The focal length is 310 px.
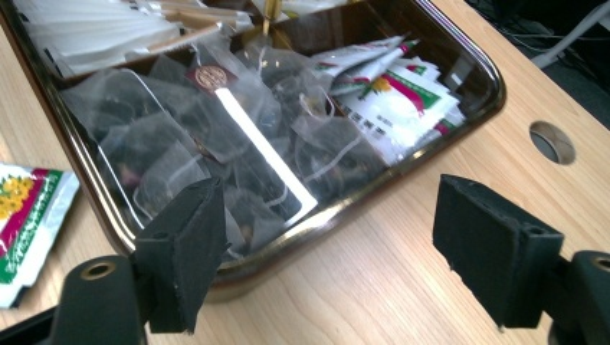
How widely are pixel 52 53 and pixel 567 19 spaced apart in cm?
217.1

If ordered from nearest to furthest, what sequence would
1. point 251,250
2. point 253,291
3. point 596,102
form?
point 251,250, point 253,291, point 596,102

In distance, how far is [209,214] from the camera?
0.082 m

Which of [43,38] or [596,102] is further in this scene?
[596,102]

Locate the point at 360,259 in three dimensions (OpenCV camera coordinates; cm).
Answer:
(3.5, 5.5, 19.7)

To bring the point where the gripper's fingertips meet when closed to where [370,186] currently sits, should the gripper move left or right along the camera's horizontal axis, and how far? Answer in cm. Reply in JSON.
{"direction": "right", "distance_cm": 2.3}

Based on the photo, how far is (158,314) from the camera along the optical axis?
0.066 metres

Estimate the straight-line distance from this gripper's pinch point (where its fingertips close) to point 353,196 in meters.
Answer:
0.036

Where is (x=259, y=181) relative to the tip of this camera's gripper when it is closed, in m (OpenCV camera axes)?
(-0.030, -0.002, 0.036)

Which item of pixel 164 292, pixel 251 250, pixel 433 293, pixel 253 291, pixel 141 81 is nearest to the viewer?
pixel 164 292

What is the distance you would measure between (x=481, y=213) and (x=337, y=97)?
0.437ft

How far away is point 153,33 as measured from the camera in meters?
0.170

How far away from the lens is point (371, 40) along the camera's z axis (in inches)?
11.19

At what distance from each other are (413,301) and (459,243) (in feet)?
0.417

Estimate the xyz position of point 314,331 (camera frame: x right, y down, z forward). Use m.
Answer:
(0.005, 0.088, 0.171)

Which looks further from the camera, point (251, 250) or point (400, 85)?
point (400, 85)

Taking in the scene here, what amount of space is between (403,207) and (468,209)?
0.476 ft

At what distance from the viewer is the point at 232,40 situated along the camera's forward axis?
18.2cm

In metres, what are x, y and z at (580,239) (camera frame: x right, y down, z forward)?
(0.222, 0.054, 0.249)

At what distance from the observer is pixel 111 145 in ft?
0.453

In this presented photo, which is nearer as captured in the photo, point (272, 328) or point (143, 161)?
point (143, 161)

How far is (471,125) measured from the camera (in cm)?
19.0

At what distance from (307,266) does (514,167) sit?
8.11 inches

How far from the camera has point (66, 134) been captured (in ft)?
0.421

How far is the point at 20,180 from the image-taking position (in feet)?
0.544

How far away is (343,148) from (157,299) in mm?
117

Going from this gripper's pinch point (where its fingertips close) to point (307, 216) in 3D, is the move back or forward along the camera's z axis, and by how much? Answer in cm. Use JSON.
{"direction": "forward", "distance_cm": 2.4}
